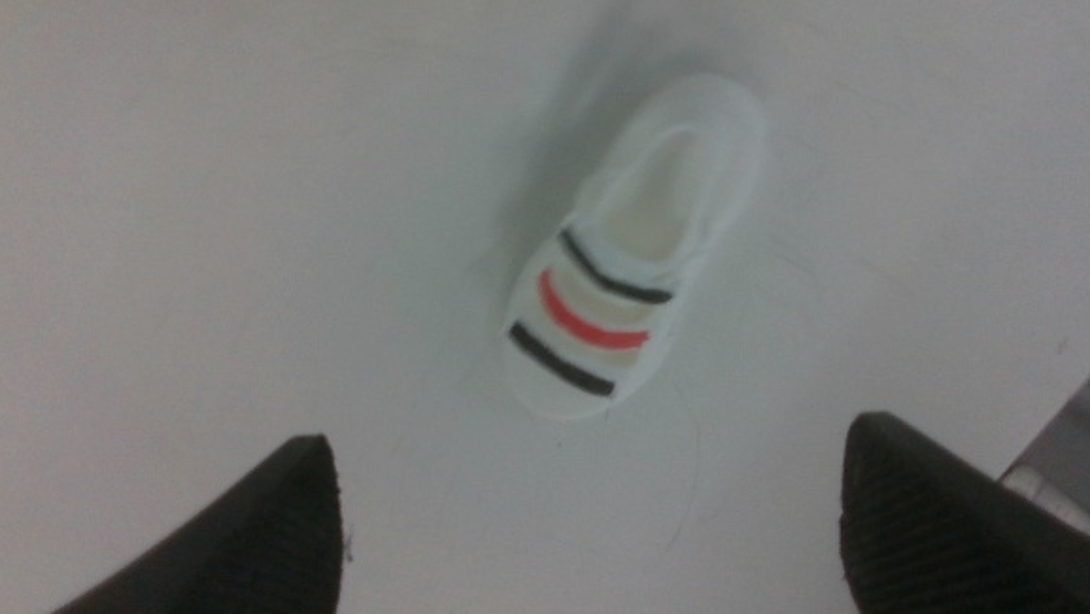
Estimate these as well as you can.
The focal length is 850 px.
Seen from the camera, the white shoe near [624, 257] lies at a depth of 26.0 centimeters.
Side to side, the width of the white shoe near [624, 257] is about 4.6 centimeters.
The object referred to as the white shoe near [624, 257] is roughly 12.8 centimeters long.
